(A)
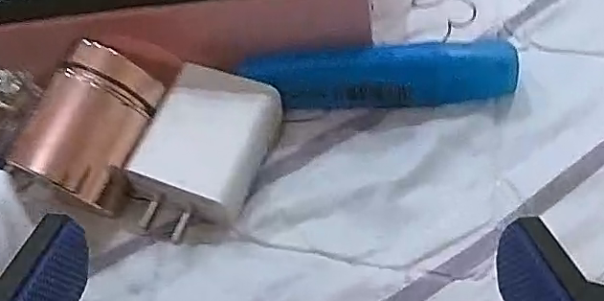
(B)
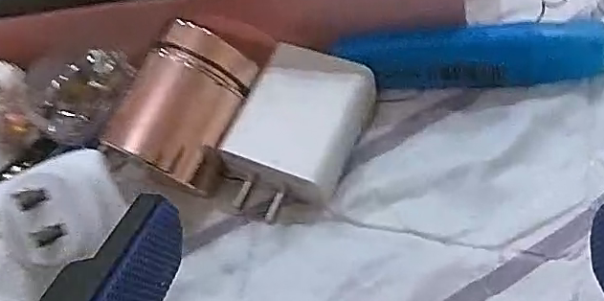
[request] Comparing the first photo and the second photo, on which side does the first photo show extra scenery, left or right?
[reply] right
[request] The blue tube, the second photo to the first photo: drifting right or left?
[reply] left
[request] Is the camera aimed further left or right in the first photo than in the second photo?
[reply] right
